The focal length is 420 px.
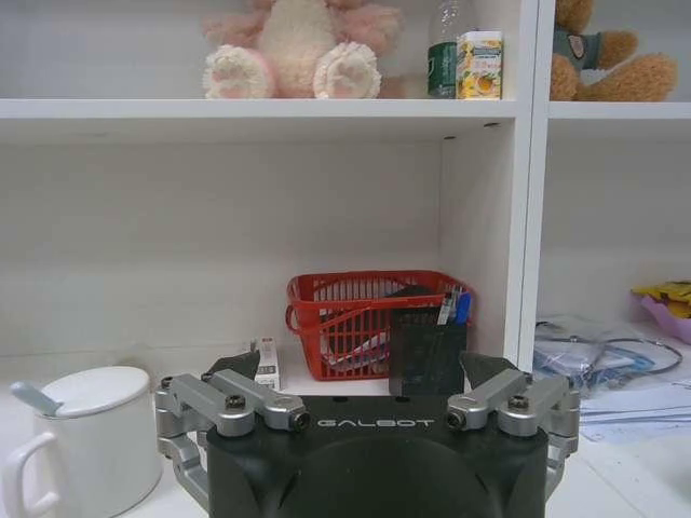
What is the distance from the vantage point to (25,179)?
2.070ft

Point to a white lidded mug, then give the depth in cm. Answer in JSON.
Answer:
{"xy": [71, 441], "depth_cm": 31.5}

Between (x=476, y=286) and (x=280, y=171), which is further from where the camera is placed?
(x=280, y=171)

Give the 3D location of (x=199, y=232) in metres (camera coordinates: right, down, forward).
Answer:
(-0.225, -0.047, 0.673)

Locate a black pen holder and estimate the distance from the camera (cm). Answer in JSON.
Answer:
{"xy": [428, 351], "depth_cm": 45.7}

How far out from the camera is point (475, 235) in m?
0.57

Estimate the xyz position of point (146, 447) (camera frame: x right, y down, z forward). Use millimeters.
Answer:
(-164, 157, 355)

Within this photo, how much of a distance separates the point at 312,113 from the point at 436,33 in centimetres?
22.9

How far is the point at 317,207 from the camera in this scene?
0.69 meters

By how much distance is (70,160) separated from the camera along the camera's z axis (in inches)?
24.93

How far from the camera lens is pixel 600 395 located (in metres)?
0.48

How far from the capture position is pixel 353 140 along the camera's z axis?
636 mm

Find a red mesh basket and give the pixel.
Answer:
(361, 318)

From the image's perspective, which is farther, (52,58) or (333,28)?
(52,58)

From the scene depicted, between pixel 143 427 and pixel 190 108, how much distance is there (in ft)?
0.98

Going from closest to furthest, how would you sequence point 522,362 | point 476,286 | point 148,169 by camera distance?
1. point 522,362
2. point 476,286
3. point 148,169

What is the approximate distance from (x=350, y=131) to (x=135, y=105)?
251mm

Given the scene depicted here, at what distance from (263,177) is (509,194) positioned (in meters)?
0.37

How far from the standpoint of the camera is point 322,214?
68.9 cm

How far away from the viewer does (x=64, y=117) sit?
1.333 ft
